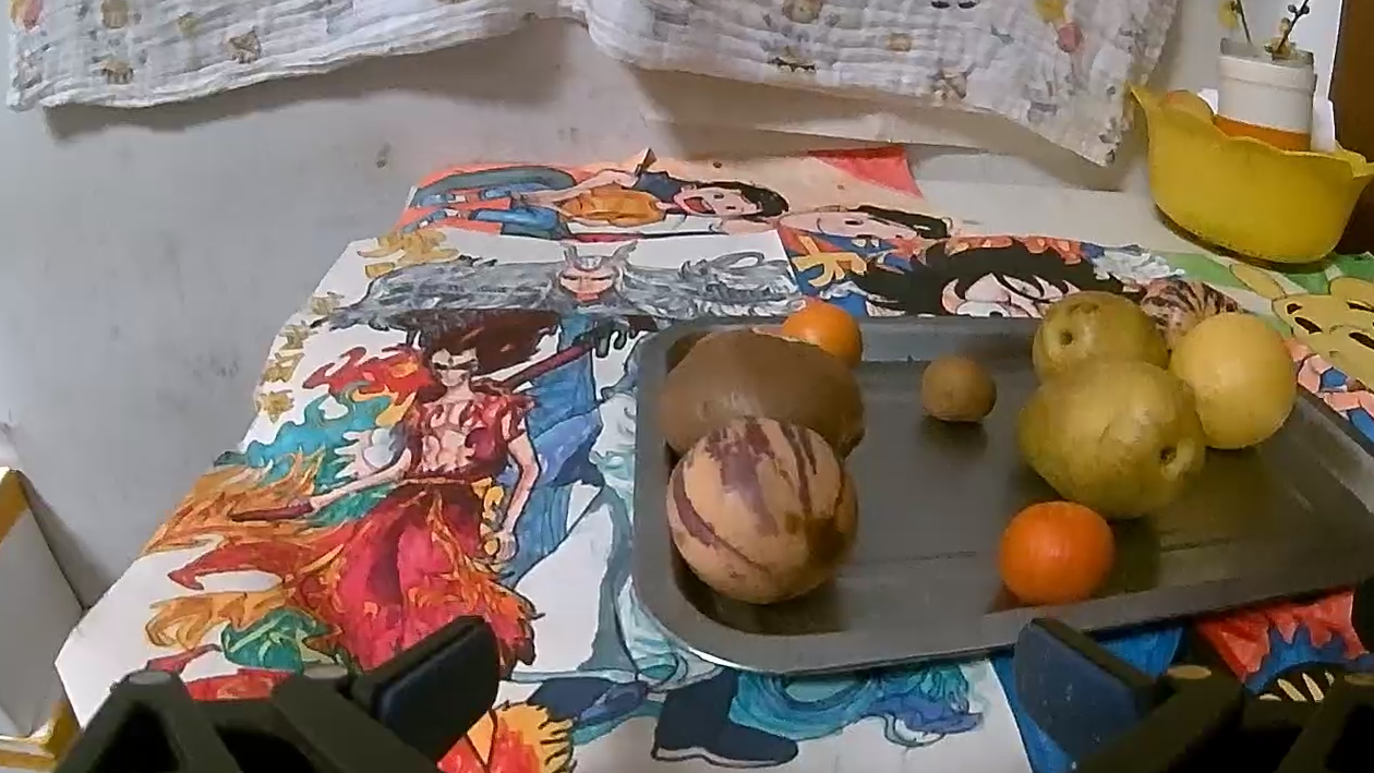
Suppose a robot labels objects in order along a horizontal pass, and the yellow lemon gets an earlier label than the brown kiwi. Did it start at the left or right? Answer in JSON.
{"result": "right"}
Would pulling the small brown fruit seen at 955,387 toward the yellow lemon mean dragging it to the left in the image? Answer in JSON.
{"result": "no"}
